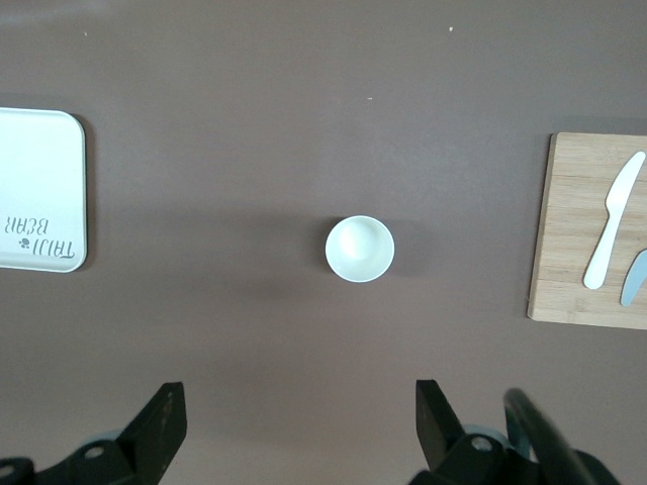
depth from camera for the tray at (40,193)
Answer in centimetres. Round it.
roughly 54 cm
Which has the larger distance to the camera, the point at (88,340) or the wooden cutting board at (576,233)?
the point at (88,340)
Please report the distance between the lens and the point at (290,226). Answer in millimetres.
roughly 523 mm
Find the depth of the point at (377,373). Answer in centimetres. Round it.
roughly 54 cm
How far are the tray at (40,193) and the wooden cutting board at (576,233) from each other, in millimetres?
roughly 713 mm
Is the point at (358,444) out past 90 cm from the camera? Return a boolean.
false
